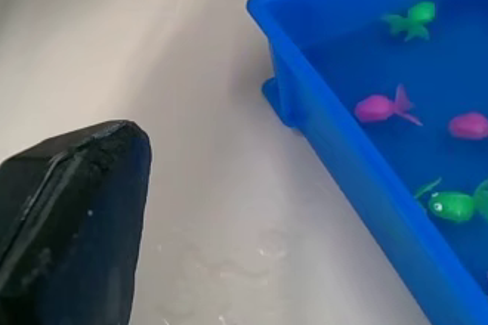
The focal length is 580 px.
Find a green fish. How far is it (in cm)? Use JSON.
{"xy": [422, 14], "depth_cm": 40.6}
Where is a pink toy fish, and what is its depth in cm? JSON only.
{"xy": [470, 124], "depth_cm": 34.9}
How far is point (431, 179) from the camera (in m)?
0.34
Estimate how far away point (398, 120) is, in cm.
37.0
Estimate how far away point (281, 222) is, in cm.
34.1
